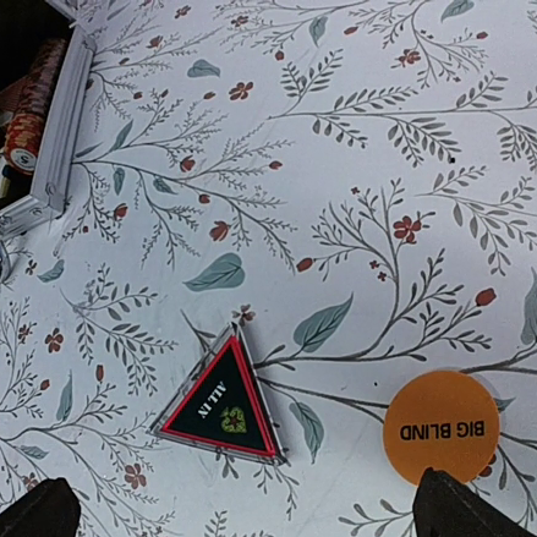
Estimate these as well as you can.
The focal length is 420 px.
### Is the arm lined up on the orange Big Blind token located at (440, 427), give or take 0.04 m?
nope

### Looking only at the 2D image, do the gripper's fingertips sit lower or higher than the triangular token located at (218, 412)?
lower

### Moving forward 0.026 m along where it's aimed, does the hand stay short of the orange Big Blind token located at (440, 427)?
yep

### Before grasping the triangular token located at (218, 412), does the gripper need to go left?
yep

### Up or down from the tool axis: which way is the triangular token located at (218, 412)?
down

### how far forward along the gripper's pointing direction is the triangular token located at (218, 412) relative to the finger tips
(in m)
0.08 m

